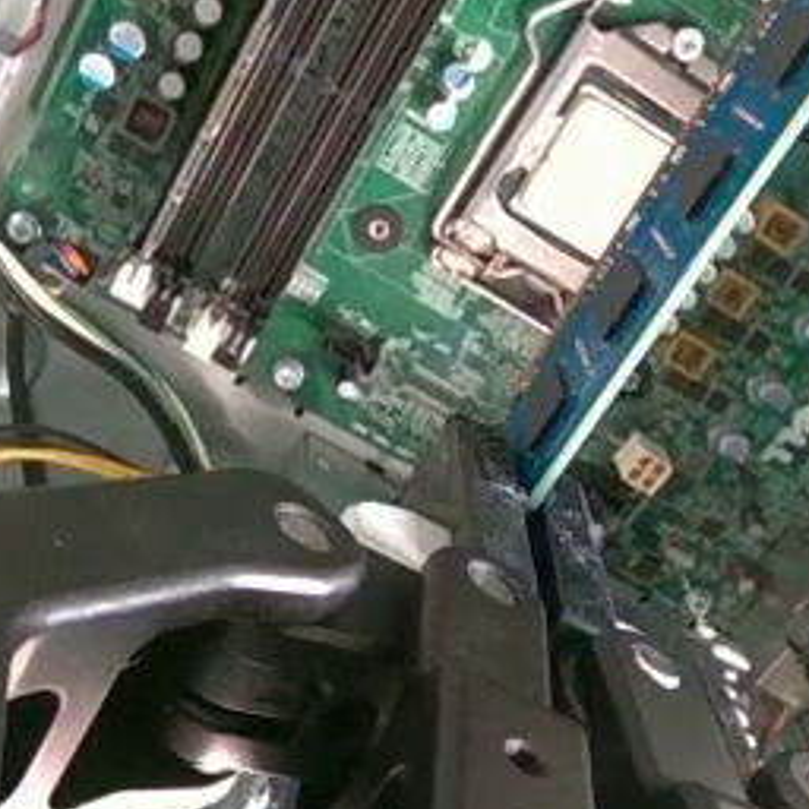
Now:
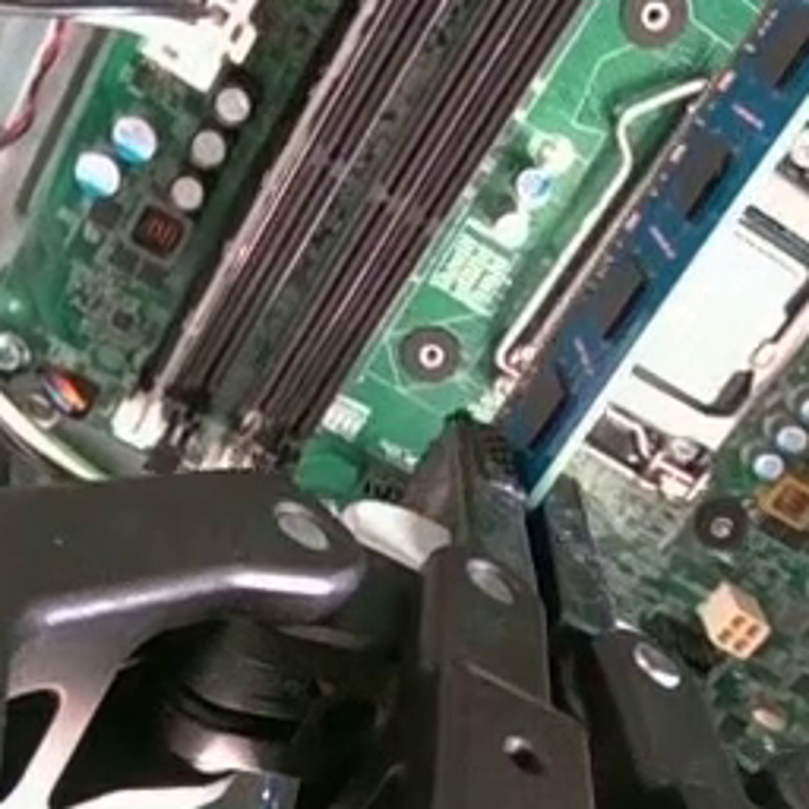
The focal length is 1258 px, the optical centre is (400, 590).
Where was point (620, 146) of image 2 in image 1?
[530, 46]
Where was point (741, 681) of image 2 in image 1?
[654, 522]
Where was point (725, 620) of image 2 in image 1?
[634, 461]
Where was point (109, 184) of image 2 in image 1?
[106, 80]
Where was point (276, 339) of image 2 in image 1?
[247, 214]
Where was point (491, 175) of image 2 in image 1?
[424, 71]
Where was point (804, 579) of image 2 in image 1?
[705, 429]
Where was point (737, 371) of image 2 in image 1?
hidden
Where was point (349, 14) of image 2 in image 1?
out of view
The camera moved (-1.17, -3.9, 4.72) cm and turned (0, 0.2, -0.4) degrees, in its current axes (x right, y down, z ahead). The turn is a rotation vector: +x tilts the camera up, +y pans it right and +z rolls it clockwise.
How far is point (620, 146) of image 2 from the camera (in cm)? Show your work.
In image 1: (530, 46)
Lens distortion: small
With the camera's turn undone = (530, 46) rotated by (0, -0.2, 0.4) degrees = (529, 47)
Shift in y = 47 - 146 = -99 px
Pixels from centre = 47 - 590 = -543 px
Depth = (focal length · move down - pixels from centre · move ahead) / shift = (1258 · (-3.9) - (-543) · 4.72) / (-99) = (-4906.2 - (-2562.96)) / (-99) = -2343.24 / (-99) = 23.7 cm
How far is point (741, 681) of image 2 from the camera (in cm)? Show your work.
In image 1: (654, 522)
Lens distortion: small
With the camera's turn undone = (654, 522) rotated by (0, -0.2, 0.4) degrees = (650, 524)
Shift in y = 524 - 681 = -157 px
Pixels from centre = 524 - 590 = -66 px
Depth = (focal length · move down - pixels from centre · move ahead) / shift = (1258 · (-3.9) - (-66) · 4.72) / (-157) = (-4906.2 - (-311.52)) / (-157) = -4594.68 / (-157) = 29.3 cm
